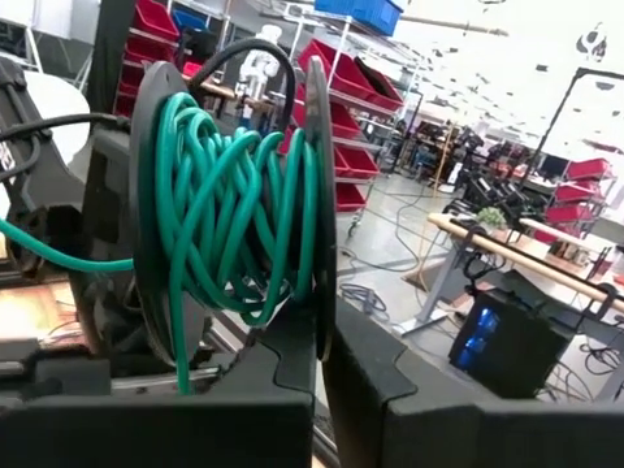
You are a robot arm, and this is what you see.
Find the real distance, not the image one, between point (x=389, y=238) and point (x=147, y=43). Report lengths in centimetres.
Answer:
311.5 centimetres
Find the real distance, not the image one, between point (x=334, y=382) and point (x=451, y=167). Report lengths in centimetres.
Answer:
609.9 centimetres
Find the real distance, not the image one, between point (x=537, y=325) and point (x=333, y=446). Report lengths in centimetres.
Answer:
201.0 centimetres
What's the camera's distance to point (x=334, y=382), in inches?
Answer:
3.3 inches
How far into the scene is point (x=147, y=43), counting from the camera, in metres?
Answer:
4.074 metres
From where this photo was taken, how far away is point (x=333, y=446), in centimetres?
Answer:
57.6 centimetres
